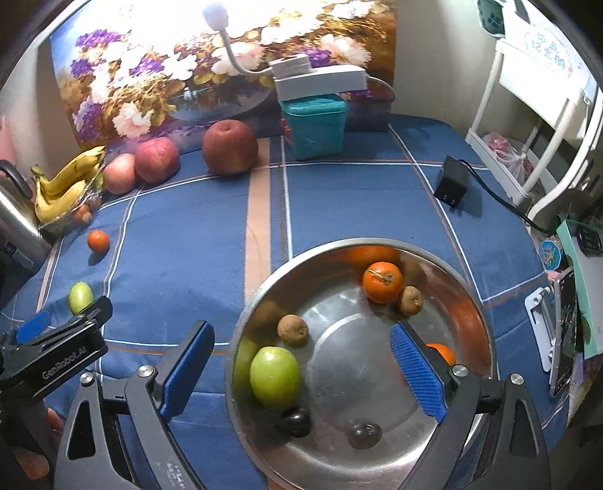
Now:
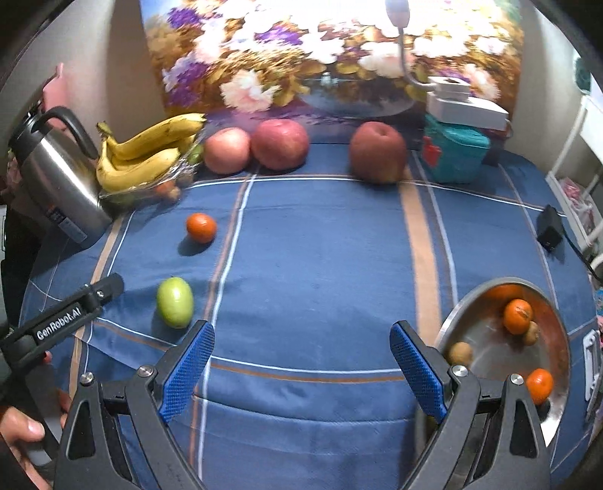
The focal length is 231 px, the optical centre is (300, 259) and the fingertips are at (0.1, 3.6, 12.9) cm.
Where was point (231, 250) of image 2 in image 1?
[117, 256]
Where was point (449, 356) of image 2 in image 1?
[274, 330]
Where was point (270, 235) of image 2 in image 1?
[141, 239]
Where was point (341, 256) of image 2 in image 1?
[186, 247]
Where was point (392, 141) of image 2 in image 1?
[232, 134]
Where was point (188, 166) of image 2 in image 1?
[93, 193]
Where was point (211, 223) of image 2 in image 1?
[104, 236]
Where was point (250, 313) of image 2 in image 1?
[124, 302]
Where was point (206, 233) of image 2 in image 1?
[100, 245]
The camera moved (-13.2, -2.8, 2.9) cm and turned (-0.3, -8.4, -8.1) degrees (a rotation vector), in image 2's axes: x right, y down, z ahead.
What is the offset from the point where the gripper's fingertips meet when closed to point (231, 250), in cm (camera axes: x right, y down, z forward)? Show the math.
Same point in image 1: (117, 256)
Lens distortion: too large to triangulate
Depth by eye: about 24.5 cm
Right of the camera: about -7.5 cm
Down from the camera: about -0.9 cm
From the fingertips = (right, down, depth) - fingertips = (-7.5, -0.9, 24.5) - (0.1, 3.6, 12.9) = (-7.6, -4.5, 11.6) cm
If I closed now, would that point be between the fingertips? no
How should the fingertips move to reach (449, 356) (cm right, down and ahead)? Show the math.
Same point in image 1: (274, 330)
Lens distortion: too large to triangulate
Depth by eye: about 15.7 cm
Right of the camera: about 12.9 cm
Down from the camera: about 8.4 cm
From the fingertips = (right, down, depth) - fingertips = (12.9, 8.4, 15.7) - (0.1, 3.6, 12.9) = (12.8, 4.8, 2.8) cm
If I closed now, would that point be between the fingertips? no
